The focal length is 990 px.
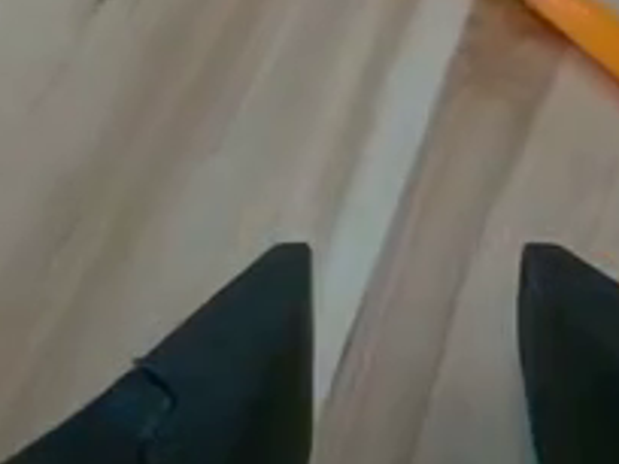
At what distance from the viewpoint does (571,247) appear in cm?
14.8

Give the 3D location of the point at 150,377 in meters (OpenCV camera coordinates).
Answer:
(-0.012, 0.011, 0.075)

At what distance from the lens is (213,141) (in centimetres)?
14.3

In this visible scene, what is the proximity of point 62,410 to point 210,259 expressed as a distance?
1.08 inches

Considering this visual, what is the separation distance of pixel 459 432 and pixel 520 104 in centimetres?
5.5

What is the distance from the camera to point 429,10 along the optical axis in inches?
6.39

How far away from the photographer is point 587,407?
0.085 meters

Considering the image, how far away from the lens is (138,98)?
143mm

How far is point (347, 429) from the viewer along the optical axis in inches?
5.11

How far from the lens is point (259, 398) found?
0.243ft

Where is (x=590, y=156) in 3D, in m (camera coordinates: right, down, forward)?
(0.045, -0.012, 0.157)

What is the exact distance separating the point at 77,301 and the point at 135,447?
0.067 metres

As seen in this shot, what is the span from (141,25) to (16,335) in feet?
0.168

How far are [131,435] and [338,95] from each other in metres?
0.093

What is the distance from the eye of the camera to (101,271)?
5.17 inches

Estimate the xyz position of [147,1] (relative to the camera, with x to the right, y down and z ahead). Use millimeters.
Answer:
(-25, -36, 151)

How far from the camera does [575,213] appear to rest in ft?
0.497
